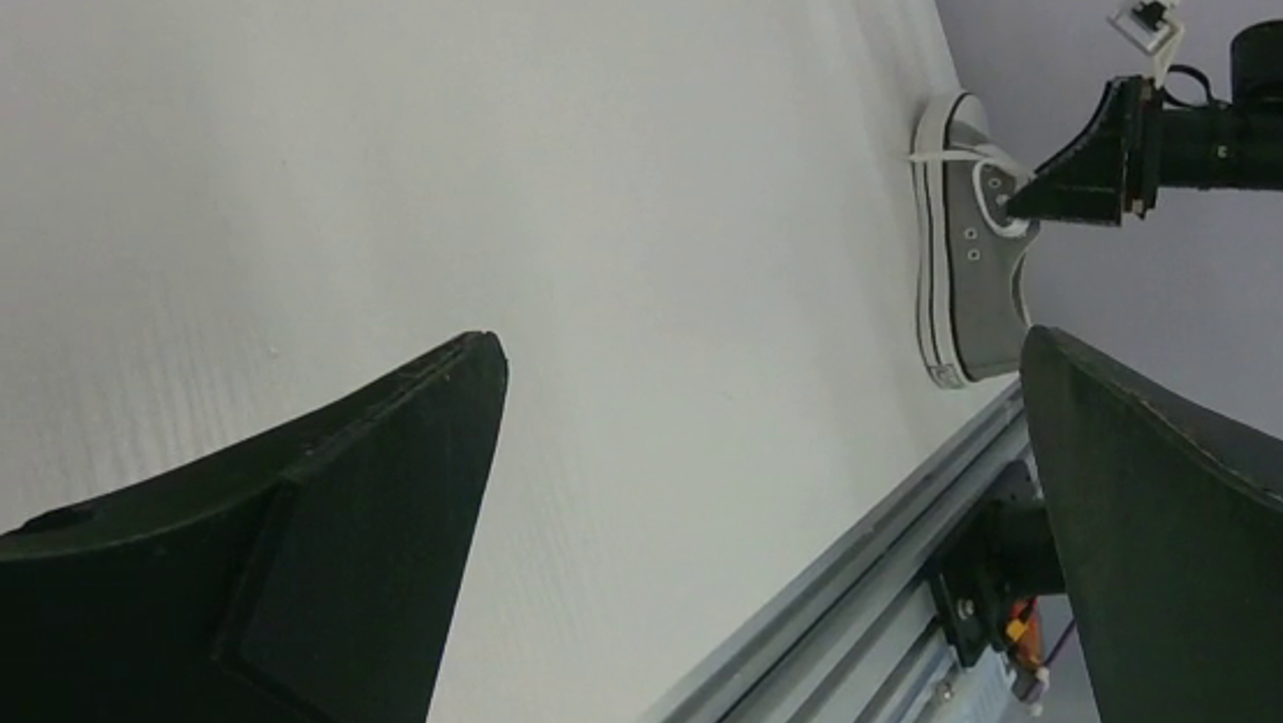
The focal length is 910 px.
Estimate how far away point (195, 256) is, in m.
0.250
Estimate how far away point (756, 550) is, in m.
0.425
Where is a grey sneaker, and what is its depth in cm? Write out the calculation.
Position in the image: (969, 290)
Edge pixels: (923, 242), (1034, 237)
Size in the image = √((1034 - 923)² + (242 - 237)²) = 111 px
Real size ≈ 8.1 cm
Depth = focal length · real size / size in the image = 910 · 8.1 / 111 = 66.4 cm
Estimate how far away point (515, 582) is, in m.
0.310
